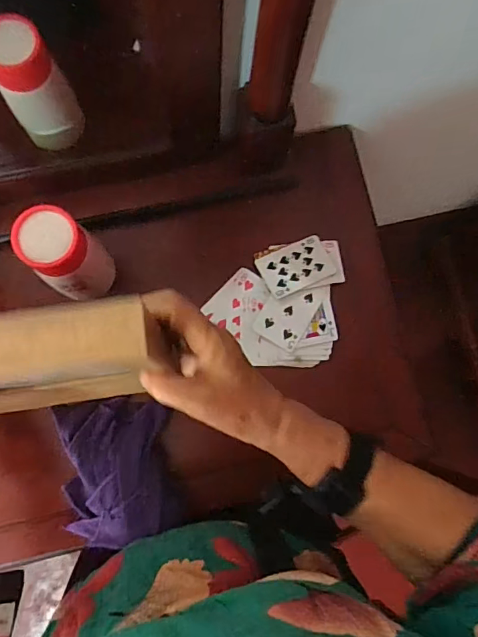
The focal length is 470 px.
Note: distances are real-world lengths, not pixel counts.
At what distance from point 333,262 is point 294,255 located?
1.95 inches

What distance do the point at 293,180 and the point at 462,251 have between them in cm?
69.7

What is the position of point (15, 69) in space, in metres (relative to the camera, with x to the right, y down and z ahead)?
(-0.217, -0.242, 0.455)

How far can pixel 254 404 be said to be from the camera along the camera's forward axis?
34.6cm

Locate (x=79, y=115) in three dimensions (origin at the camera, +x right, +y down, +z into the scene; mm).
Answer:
(-193, -245, 564)

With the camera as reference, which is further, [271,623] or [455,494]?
[455,494]

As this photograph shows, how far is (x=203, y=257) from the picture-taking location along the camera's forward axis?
0.60 metres

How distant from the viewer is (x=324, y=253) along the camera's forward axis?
0.57 m

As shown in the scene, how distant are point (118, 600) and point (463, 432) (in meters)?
0.76

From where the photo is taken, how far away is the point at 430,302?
1.11 m

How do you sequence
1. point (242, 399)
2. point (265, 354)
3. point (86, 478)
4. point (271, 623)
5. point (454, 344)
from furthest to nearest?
point (454, 344) > point (265, 354) > point (86, 478) > point (242, 399) > point (271, 623)

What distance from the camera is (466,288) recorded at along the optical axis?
1.03 m

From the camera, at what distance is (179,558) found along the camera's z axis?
40.6 cm

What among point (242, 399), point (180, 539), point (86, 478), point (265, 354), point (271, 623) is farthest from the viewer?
point (265, 354)

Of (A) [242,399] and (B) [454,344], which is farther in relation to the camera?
(B) [454,344]

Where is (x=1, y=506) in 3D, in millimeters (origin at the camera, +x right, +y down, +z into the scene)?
(-264, 209, 518)

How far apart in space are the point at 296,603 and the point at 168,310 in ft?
0.66

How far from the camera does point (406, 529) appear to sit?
35.8cm

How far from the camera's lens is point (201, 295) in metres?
0.61

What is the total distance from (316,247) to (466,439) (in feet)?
1.91

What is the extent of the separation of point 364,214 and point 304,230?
8.4cm

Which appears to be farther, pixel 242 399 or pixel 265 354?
pixel 265 354

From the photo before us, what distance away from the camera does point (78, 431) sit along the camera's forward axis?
20.00 inches
